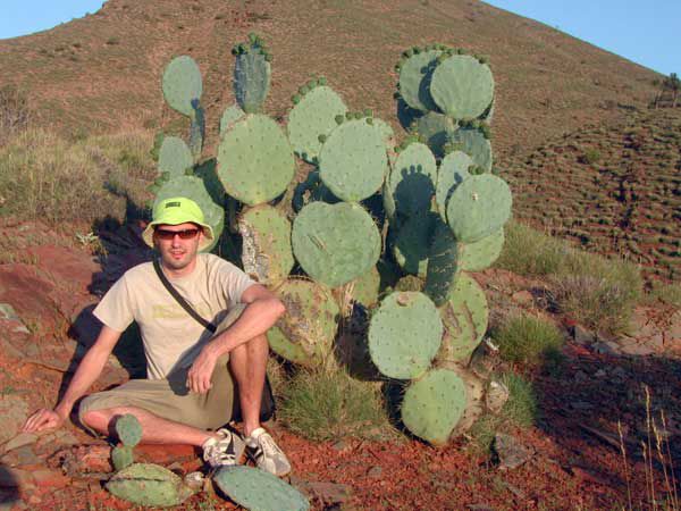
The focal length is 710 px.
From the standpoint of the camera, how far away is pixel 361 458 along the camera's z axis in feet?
12.4

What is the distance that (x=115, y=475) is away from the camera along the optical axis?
10.3 ft

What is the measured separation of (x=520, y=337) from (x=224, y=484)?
3.02 metres

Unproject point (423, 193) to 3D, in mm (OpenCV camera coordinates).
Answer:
(563, -417, 4789)

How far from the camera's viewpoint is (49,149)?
30.0 feet

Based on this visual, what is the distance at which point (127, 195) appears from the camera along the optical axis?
747 cm

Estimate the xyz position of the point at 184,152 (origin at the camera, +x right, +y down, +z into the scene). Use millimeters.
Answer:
(-1120, -737, 5094)

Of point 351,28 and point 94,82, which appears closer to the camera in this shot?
point 94,82

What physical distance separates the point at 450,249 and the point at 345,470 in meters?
1.38

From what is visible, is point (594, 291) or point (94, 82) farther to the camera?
point (94, 82)

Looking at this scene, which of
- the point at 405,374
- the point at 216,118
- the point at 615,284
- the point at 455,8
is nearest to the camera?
the point at 405,374

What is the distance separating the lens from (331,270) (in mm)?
4379

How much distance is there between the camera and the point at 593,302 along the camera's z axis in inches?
264

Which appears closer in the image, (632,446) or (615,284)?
(632,446)

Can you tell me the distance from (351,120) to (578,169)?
12773mm

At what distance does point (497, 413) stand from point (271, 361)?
1.43 metres

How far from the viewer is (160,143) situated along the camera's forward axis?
16.9 ft

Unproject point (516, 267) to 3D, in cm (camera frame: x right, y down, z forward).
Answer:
(195, 13, 784)

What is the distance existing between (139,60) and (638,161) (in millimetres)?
26701

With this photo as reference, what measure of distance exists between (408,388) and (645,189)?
11.8 meters

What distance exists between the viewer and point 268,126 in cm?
457

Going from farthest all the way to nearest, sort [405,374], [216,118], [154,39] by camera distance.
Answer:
[154,39]
[216,118]
[405,374]

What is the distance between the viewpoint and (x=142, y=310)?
357 cm
